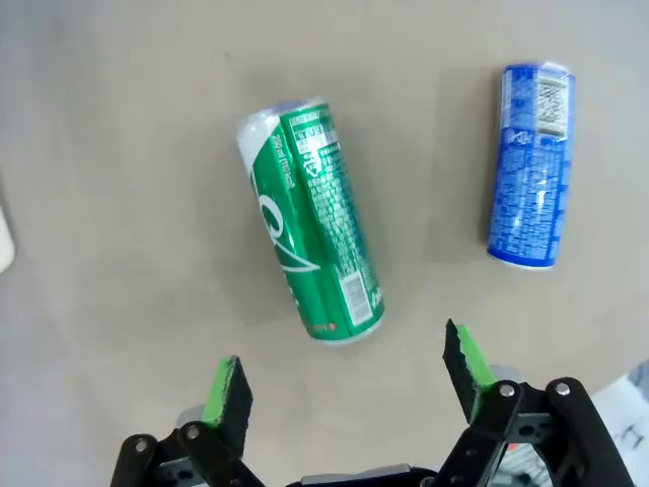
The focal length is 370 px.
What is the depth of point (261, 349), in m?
0.259
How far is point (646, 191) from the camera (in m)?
0.273
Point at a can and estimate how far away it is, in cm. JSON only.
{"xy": [289, 146], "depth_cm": 17.4}
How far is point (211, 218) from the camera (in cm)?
22.4
